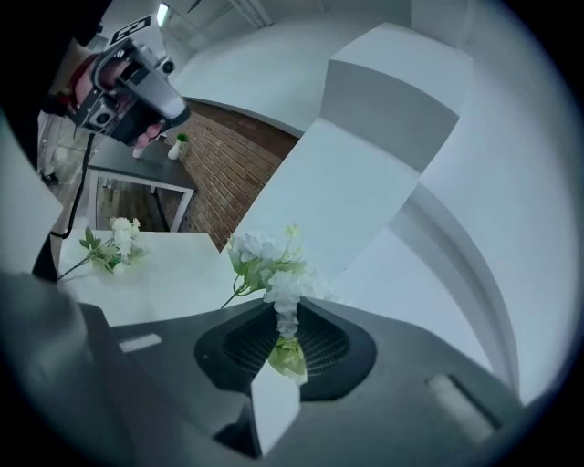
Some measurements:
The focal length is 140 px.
Camera-to-white table at [182, 265] range, in mm?

~431 mm

Report the point-to-point distance between the white table at [182, 265] and point [185, 202]. I need it in mm.

~812 mm

whats closer to the camera point [332, 124] or point [183, 200]

Point [332, 124]

